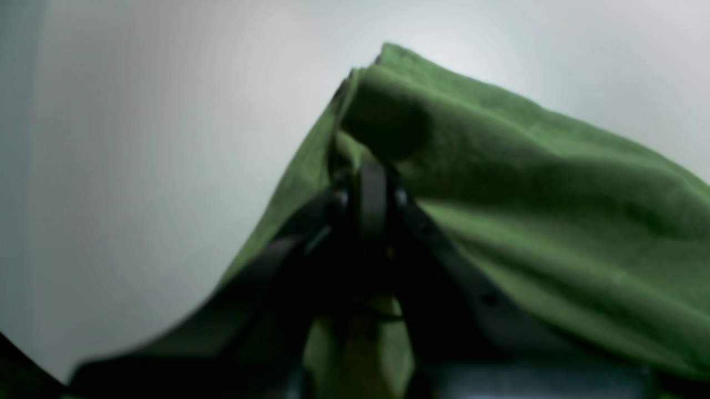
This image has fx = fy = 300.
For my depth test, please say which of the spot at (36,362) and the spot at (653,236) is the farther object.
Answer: The spot at (653,236) sits farther back.
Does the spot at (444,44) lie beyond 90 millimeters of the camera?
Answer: Yes
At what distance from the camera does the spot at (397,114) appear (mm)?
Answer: Roughly 131 millimeters.
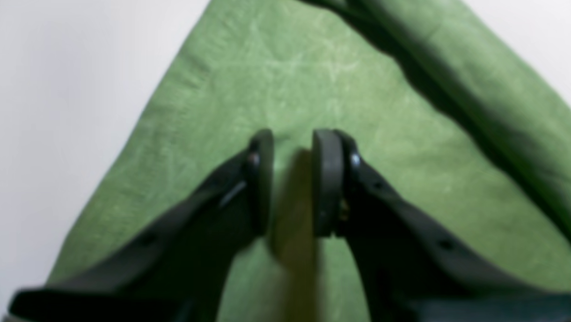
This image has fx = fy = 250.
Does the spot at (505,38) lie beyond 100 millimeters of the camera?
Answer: Yes
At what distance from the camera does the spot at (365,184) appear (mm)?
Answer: Roughly 85 millimeters.
